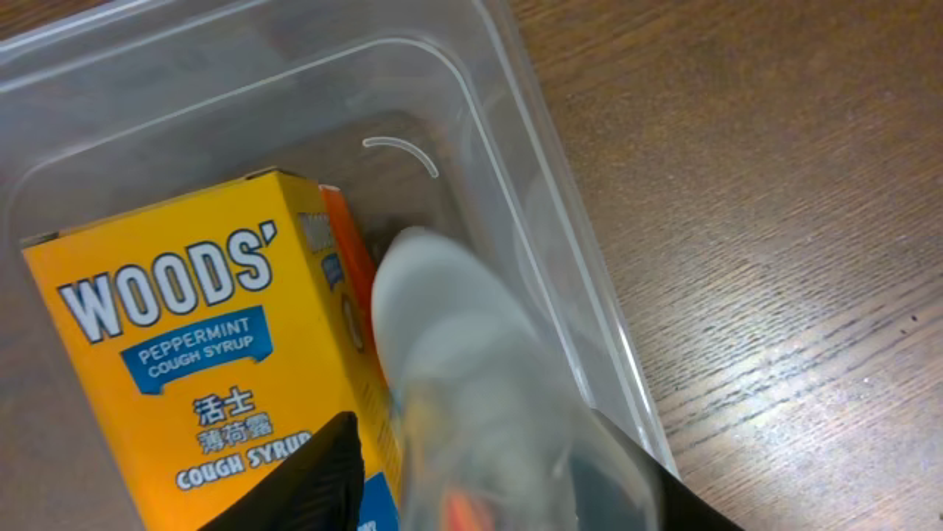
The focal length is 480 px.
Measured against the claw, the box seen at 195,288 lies left.
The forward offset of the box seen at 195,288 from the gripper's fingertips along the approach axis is 20 mm.
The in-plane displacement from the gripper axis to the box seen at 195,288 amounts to 60 mm to the left and 22 mm up.
